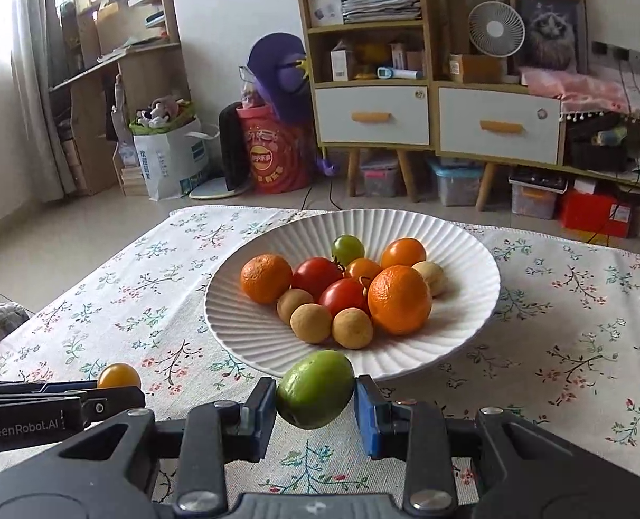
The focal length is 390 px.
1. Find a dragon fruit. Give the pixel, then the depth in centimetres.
No dragon fruit in view, so I can't say.
2. Give the pixel coordinates of a green fruit.
316,396
